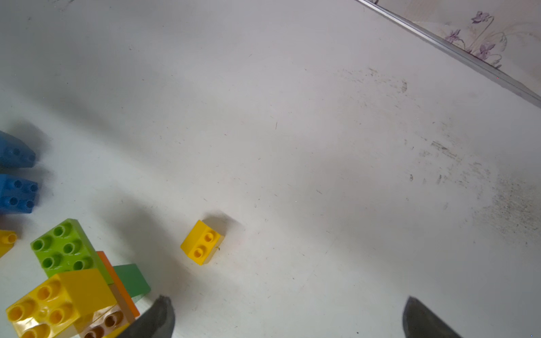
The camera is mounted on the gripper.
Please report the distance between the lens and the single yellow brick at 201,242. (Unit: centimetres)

about 23 cm

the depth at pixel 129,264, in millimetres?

about 243 mm

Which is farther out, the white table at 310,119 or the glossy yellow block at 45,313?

the white table

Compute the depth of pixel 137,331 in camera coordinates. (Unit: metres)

about 0.08 m

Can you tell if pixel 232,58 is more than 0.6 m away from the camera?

no

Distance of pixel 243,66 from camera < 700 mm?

yes

